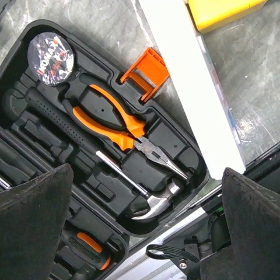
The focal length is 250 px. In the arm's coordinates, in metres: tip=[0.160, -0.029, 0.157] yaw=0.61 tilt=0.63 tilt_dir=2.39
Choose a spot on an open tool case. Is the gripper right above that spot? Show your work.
Open tool case: pixel (57, 145)
Where the gripper would land: (169, 128)
Offset right in the image ≈ -0.134 m
Offset up in the image ≈ -0.029 m
Image right, in the arm's axes = (cos(yaw), sin(yaw)) = (cos(0.61), sin(0.61)) = (0.820, 0.573)
Image up, in the arm's axes = (-sin(yaw), cos(yaw)) = (-0.573, 0.820)
Move = offset right × image right + offset up × image up = -0.134 × (0.820, 0.573) + (-0.029) × (-0.573, 0.820) = (-0.093, -0.101) m
Target = tip + move = (0.160, -0.029) + (-0.093, -0.101) = (0.067, -0.130) m
Distance to move = √((-0.093)² + (-0.101)²) = 0.137 m
Lined up (within 0.02 m)? 0.137 ≥ 0.02, so no
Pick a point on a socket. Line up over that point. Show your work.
Socket: pixel (196, 99)
Where the gripper would land: (169, 128)
Offset right in the image ≈ 0.027 m
Offset up in the image ≈ 0.035 m
Image right, in the arm's axes = (cos(yaw), sin(yaw)) = (cos(0.61), sin(0.61)) = (0.820, 0.573)
Image up, in the arm's axes = (-sin(yaw), cos(yaw)) = (-0.573, 0.820)
Move = offset right × image right + offset up × image up = 0.027 × (0.820, 0.573) + 0.035 × (-0.573, 0.820) = (0.002, 0.044) m
Target = tip + move = (0.160, -0.029) + (0.002, 0.044) = (0.162, 0.015) m
Distance to move = √(0.002² + 0.044²) = 0.044 m
Lined up to begin with (within 0.02 m)? 0.044 ≥ 0.02, so no
